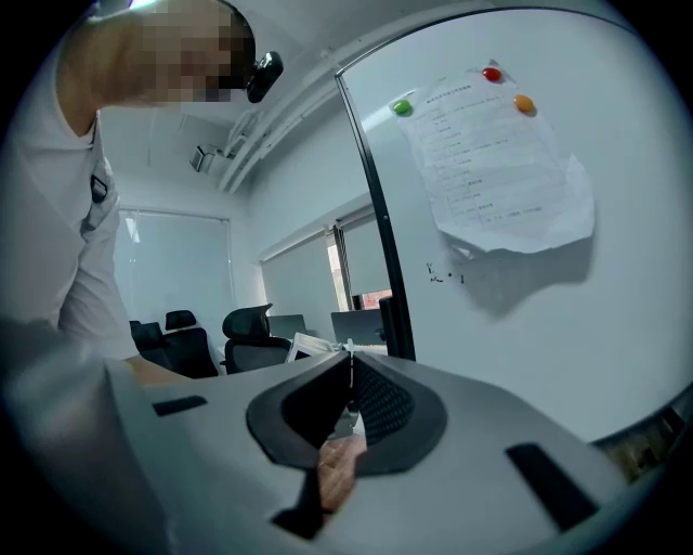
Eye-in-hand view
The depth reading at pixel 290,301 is 1.8 metres.
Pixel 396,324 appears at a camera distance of 0.2 metres.
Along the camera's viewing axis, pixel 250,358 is 0.6 metres out.
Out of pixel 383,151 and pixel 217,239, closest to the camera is pixel 383,151.
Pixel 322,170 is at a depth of 1.3 metres.
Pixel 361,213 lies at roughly 1.2 metres from the camera.
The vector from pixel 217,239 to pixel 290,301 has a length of 1.2 metres.
